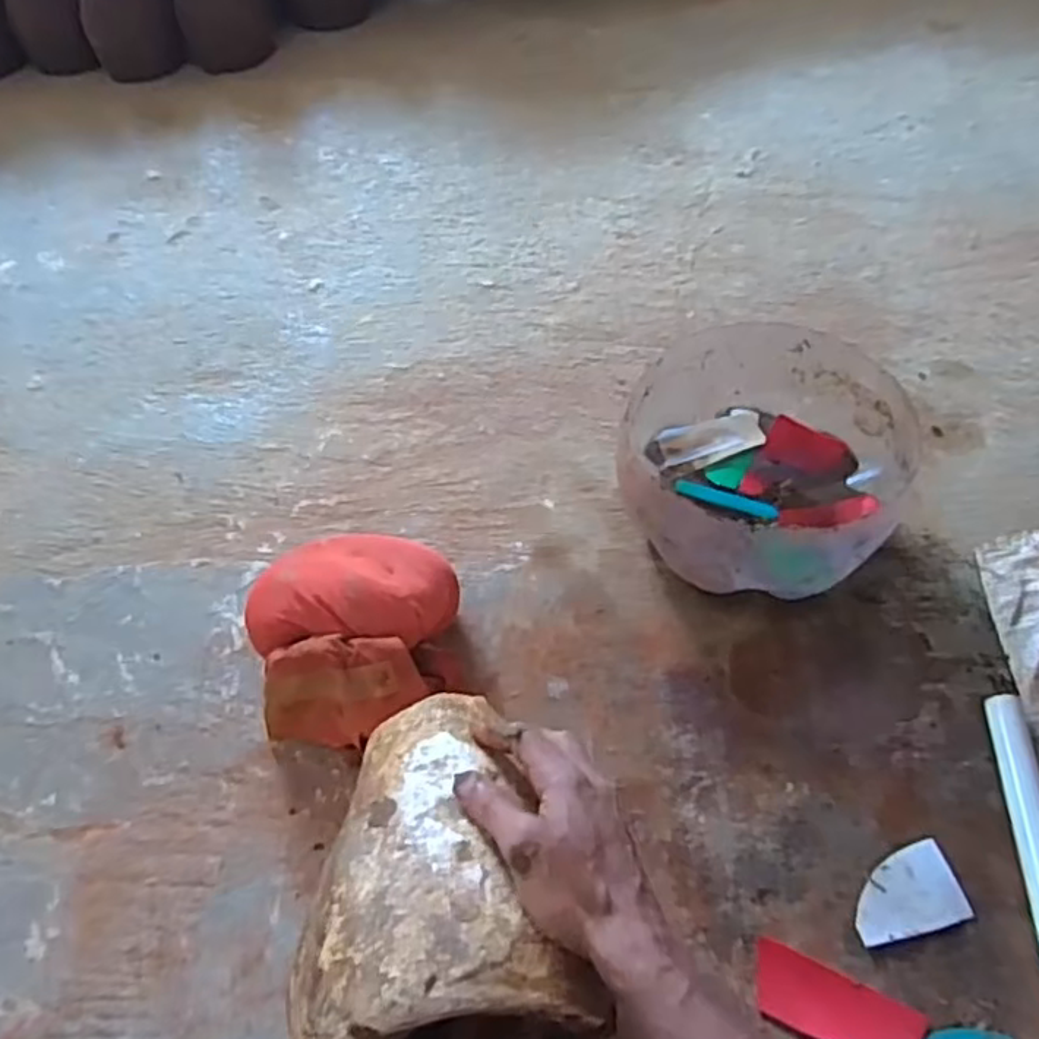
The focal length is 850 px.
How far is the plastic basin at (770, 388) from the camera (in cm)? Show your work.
Endpoints: (616, 461), (919, 461)
Real size ≈ 27.3 cm
Size in the image = 919 − 616 = 303 px
Distance = focal length × real size / size in the image = 850 × 27.3 / 303 = 76.6 cm
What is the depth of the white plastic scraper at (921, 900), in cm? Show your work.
Endpoints: (854, 923), (958, 880)
Real size ≈ 8.0 cm
Size in the image = √((958 − 854)² + (923 − 880)²) = 113 px
Distance = focal length × real size / size in the image = 850 × 8.0 / 113 = 60.2 cm
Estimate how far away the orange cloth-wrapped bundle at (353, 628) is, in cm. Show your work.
Endpoints: (244, 615), (458, 615)
Real size ≈ 17.6 cm
Size in the image = 458 − 244 = 214 px
Distance = focal length × real size / size in the image = 850 × 17.6 / 214 = 69.9 cm
